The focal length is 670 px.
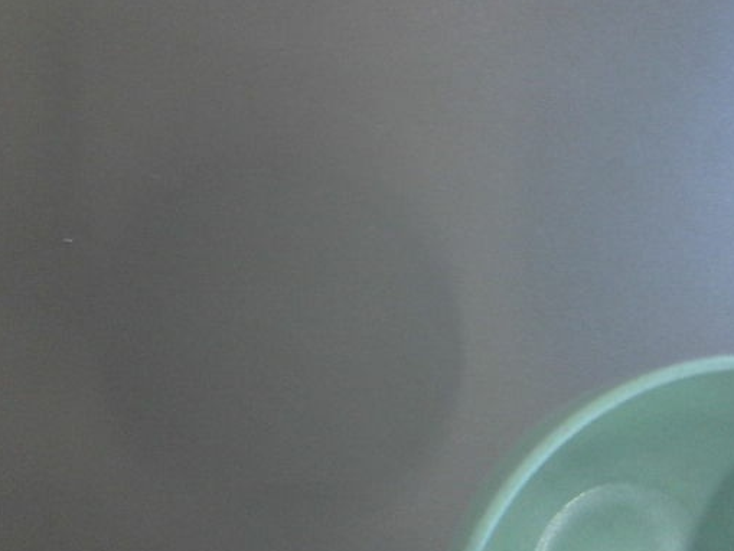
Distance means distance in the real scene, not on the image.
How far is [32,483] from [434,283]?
6.06 inches

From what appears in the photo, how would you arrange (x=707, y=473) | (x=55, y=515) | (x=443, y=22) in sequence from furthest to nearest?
1. (x=443, y=22)
2. (x=55, y=515)
3. (x=707, y=473)

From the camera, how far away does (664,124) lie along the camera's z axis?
28.9 cm

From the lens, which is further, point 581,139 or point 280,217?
point 581,139

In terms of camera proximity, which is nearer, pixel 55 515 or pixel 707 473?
pixel 707 473

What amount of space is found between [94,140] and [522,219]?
16.1 centimetres

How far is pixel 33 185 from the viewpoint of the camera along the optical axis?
225 mm

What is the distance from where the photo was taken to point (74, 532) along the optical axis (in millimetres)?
220

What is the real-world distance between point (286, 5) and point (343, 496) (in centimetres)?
18.2

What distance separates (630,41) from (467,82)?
0.262ft

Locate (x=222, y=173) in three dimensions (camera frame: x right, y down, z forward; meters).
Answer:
(-0.051, -0.036, 0.240)

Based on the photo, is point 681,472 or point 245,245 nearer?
point 681,472

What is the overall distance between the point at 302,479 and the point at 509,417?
0.276 ft

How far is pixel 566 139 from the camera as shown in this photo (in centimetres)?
27.6

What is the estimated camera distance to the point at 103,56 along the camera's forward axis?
0.233 m

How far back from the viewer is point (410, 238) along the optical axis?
0.840ft

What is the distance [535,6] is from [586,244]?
0.100 metres

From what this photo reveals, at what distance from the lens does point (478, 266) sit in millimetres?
262

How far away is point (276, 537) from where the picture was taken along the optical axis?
236 mm

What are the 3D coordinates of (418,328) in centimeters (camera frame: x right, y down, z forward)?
(2.0, 2.0, 25.5)

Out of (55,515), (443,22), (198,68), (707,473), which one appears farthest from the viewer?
(443,22)

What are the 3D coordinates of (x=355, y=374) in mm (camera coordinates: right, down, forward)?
(-4, 37, 247)

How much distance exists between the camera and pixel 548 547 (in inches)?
7.60
